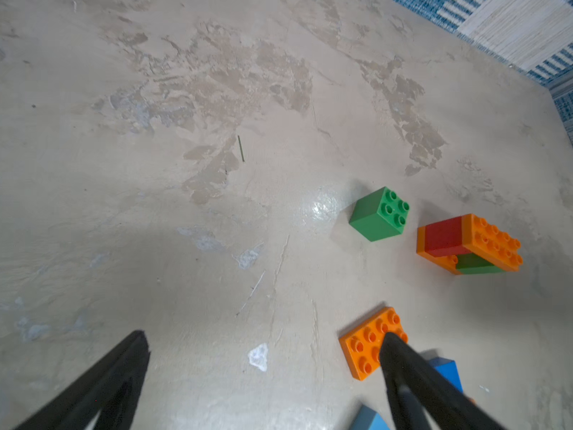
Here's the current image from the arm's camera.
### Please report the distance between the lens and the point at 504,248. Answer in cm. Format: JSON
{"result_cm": 25.1}

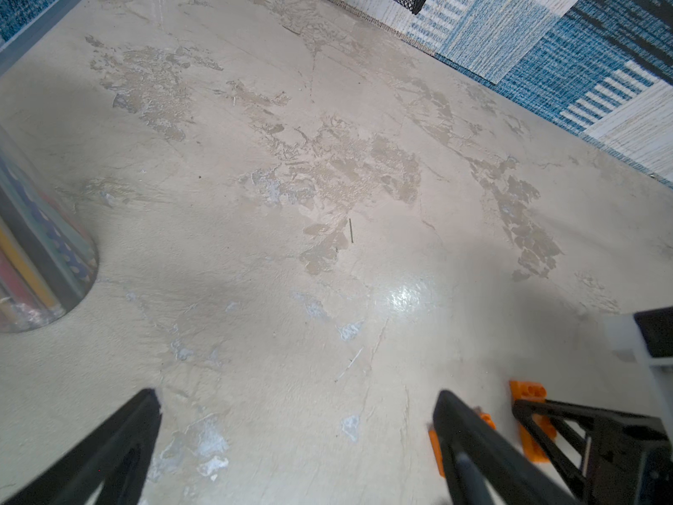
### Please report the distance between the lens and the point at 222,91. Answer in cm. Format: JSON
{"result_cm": 29.7}

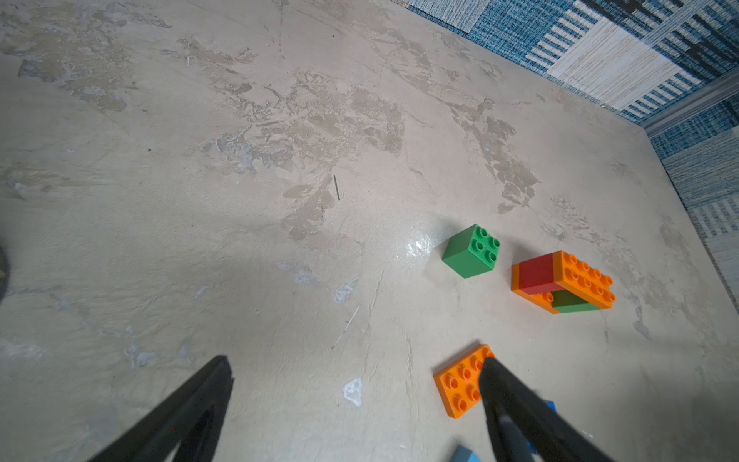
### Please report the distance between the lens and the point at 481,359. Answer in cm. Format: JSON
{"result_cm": 23.2}

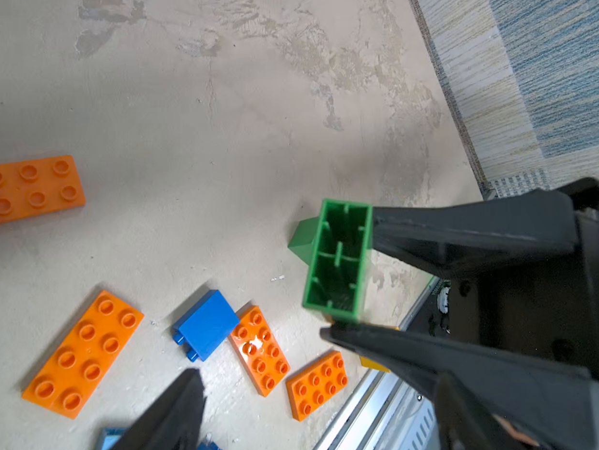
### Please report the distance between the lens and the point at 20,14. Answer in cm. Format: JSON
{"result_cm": 22.1}

